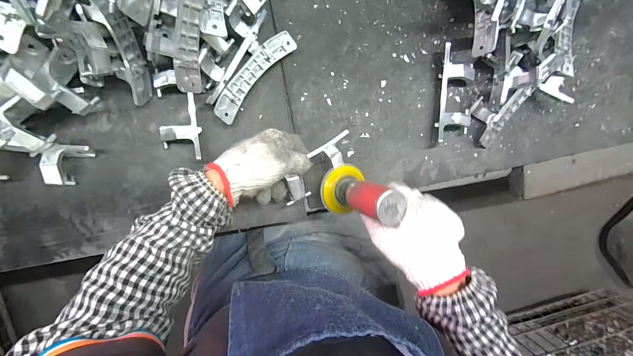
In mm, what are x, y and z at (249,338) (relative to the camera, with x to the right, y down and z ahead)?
(-54, 129, 218)

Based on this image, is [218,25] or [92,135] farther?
[92,135]

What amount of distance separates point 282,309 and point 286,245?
200 mm

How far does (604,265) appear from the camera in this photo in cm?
133.7

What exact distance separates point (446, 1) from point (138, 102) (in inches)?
19.36

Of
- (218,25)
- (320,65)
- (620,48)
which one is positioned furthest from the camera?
(620,48)

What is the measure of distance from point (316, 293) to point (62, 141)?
14.71 inches

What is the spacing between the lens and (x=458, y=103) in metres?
0.449

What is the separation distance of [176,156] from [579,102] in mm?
673

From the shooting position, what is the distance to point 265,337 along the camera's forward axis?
0.217 m

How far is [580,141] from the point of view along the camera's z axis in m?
0.473

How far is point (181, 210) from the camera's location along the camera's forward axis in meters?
0.291

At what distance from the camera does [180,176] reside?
1.000 ft

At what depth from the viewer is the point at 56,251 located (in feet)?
1.246

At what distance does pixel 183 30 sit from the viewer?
0.294 m

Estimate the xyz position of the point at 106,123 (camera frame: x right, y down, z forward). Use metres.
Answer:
(-0.292, -0.076, 0.377)

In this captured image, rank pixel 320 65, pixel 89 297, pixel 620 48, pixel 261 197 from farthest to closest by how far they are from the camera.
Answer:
pixel 620 48 → pixel 320 65 → pixel 261 197 → pixel 89 297

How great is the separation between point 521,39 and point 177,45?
0.483m

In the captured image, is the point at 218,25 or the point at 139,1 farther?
the point at 218,25

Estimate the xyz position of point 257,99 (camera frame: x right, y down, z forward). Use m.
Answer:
(-0.088, -0.118, 0.407)

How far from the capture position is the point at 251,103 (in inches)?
16.01

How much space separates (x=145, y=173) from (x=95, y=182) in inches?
2.75
